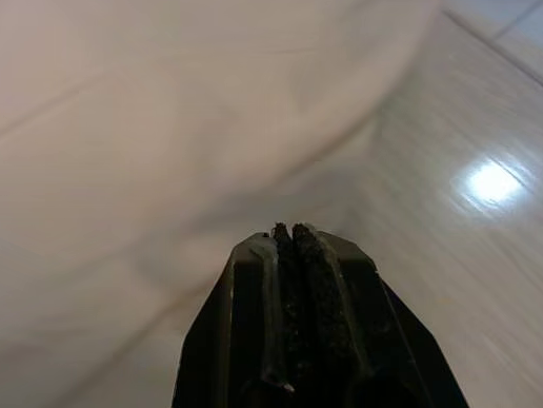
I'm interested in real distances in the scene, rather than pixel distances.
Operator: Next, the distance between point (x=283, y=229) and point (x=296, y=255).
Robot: 13 millimetres.
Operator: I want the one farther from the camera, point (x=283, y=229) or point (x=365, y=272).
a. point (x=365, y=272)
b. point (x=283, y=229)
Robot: b. point (x=283, y=229)
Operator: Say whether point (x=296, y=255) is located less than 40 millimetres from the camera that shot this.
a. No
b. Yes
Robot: a. No
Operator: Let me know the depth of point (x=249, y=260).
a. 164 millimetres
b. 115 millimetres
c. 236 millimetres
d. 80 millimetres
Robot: d. 80 millimetres
